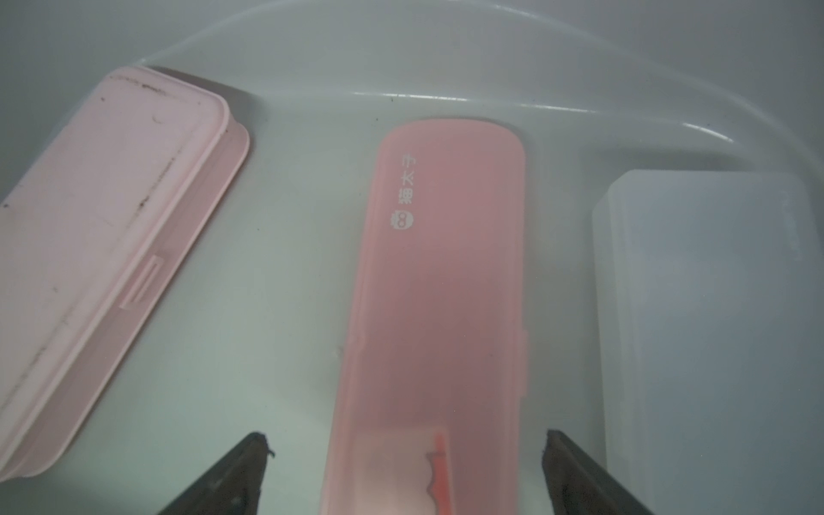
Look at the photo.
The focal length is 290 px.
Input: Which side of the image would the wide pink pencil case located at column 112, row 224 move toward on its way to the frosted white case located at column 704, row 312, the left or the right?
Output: Right
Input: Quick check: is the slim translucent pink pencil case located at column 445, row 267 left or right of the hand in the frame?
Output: Right
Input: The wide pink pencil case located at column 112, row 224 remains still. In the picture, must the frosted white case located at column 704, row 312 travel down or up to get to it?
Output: Up
